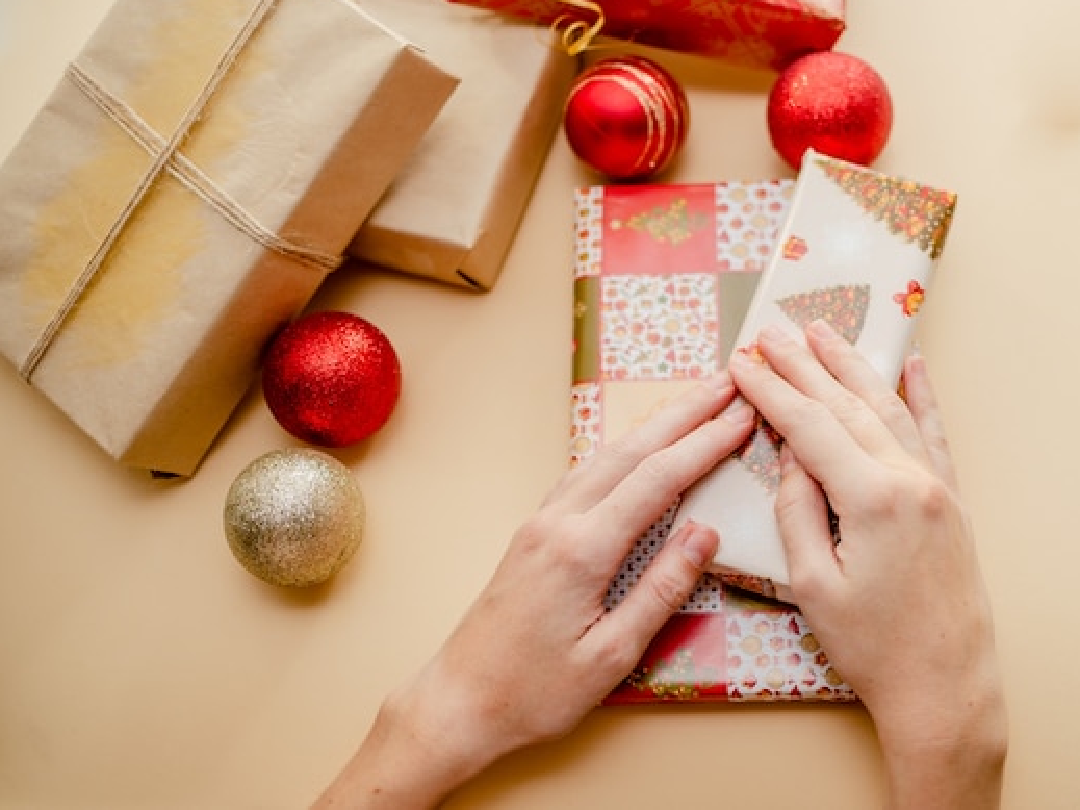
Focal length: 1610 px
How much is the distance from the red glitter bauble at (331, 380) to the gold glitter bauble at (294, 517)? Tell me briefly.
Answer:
Just about 6.2 centimetres.
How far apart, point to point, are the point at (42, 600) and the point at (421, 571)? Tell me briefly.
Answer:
I get 17.6 centimetres.
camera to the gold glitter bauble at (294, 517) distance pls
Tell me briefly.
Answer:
Looks like 68.2 centimetres.
